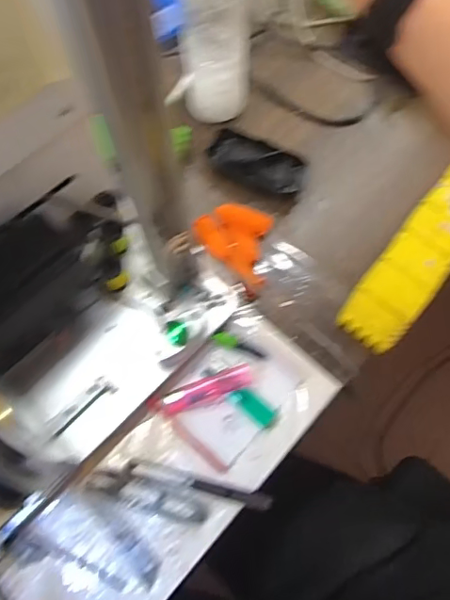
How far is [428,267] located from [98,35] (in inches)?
15.99

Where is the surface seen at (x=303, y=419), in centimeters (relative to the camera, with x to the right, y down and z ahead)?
(7.3, 10.9, 49.0)

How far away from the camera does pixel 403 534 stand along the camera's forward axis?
553 millimetres

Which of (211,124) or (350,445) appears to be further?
(350,445)

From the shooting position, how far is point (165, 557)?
1.499 ft

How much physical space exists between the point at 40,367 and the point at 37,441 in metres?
0.078

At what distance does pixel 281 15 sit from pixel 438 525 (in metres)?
0.629

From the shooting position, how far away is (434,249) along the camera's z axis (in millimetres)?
536

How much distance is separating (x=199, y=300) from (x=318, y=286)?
0.123 meters

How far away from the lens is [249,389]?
1.642 ft

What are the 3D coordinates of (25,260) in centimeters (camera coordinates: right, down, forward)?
(-16.0, -3.3, 43.8)

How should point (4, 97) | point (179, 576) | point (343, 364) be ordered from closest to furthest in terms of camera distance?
point (4, 97), point (179, 576), point (343, 364)

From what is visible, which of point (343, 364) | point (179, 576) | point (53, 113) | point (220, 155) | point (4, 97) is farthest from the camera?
point (220, 155)

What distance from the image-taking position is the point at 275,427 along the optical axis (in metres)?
0.487

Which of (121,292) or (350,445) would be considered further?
(350,445)

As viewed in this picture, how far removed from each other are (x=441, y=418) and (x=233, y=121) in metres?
0.831

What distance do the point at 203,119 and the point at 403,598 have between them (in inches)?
21.69

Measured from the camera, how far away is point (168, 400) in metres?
0.494

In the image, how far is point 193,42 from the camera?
21.67 inches

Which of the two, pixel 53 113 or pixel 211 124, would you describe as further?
pixel 211 124

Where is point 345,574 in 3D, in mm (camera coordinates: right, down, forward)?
(122, 275, 546)

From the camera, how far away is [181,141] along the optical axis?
1.829ft

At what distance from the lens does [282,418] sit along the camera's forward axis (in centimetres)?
49.0
